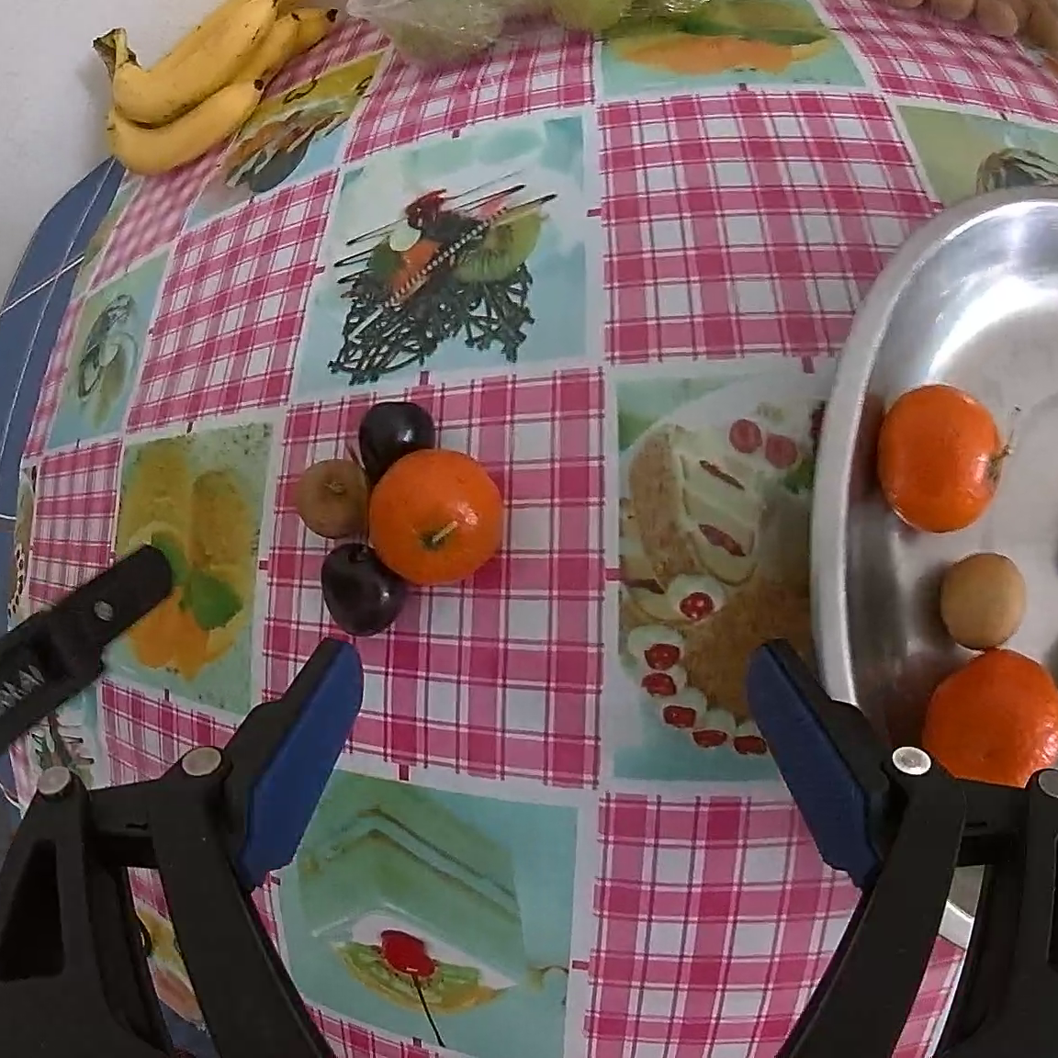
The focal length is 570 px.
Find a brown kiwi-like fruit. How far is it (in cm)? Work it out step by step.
Pixel: (332, 496)
Edges: (328, 459), (333, 540)
Span in pixels = √((333 − 328)² + (540 − 459)²) = 81 px
True span ≈ 2.5 cm
Depth = focal length × true span / span in pixels = 570 × 2.5 / 81 = 17.6 cm
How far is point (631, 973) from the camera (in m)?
0.125
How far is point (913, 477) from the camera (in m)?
0.115
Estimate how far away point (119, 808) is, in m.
0.056
